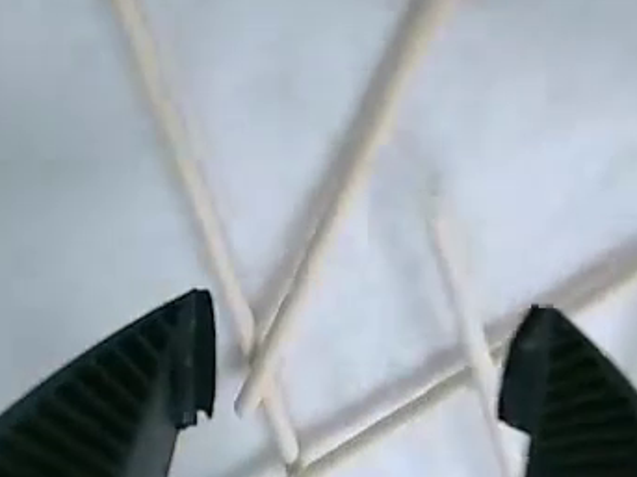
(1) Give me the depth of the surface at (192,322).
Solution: Estimated at 13 centimeters.
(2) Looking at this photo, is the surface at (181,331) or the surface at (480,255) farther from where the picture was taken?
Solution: The surface at (480,255).
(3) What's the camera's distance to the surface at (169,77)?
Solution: Roughly 18 centimeters from the viewpoint.
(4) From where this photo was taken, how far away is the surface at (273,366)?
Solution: The camera is 21 centimeters from the surface at (273,366).
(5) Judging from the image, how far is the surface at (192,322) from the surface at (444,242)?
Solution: Around 9 centimeters, point to point.
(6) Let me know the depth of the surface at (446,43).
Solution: Approximately 19 centimeters.
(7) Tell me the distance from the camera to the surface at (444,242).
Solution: It's 20 centimeters away.
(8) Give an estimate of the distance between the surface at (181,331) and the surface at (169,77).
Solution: It's about 8 centimeters.
